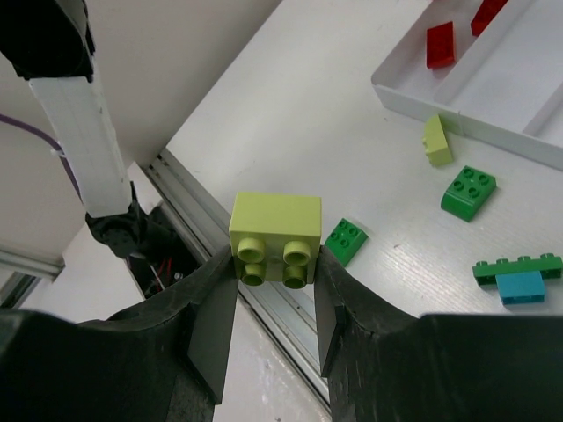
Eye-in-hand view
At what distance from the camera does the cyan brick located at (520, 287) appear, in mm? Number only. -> 273
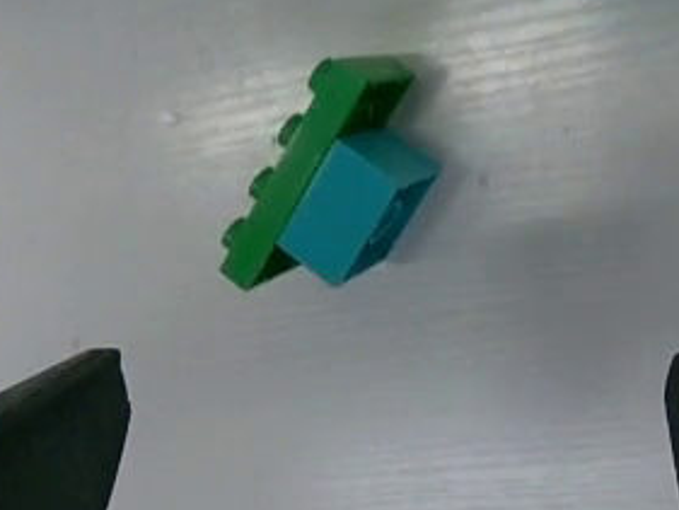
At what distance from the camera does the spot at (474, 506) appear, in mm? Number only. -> 261
